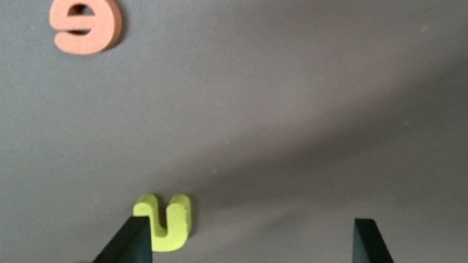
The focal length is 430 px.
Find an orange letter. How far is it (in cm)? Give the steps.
Position in the image: (84, 34)
Endpoints: (50, 21), (121, 21)
Size in pixels = 121 − 50 = 71 px
Actual size ≈ 2.7 cm
Distance = focal length × actual size / size in pixels = 430 × 2.7 / 71 = 16.4 cm
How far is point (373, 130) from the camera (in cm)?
18.4
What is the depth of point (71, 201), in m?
0.191
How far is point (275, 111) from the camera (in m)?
0.182
